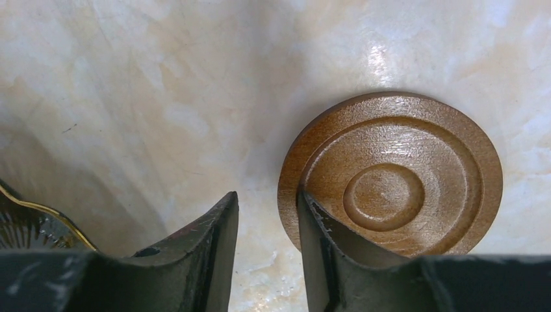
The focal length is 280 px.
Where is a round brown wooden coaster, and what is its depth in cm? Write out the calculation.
Pixel: (390, 195)
Edge pixels: (282, 166), (502, 180)
Size in pixels = √((502 − 282)² + (180 − 166)²) = 220 px
True size ≈ 10.7 cm
Depth = focal length × true size / size in pixels = 280 × 10.7 / 220 = 13.6 cm
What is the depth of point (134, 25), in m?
0.137
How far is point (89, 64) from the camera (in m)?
0.147
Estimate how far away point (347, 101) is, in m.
0.135
